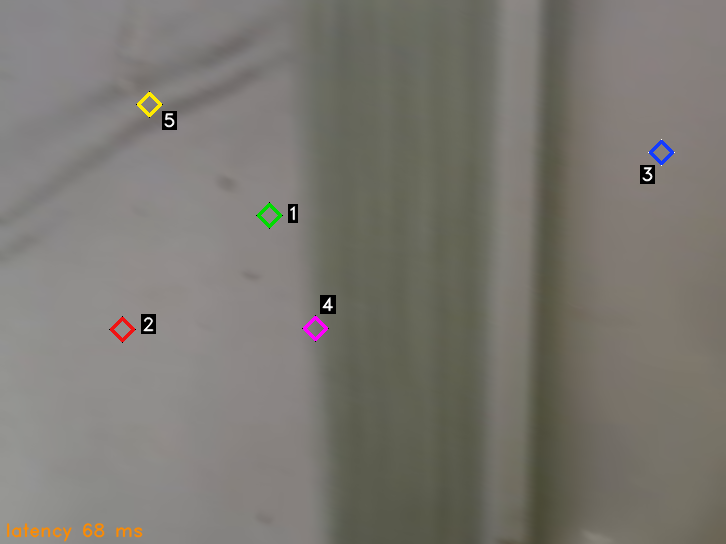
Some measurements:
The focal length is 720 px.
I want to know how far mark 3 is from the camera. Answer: 71 mm
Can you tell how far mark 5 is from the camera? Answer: 80 mm
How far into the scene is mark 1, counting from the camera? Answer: 82 mm
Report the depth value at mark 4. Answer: 77 mm
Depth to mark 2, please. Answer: 84 mm
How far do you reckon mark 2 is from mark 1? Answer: 21 mm
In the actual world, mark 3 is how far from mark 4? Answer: 39 mm
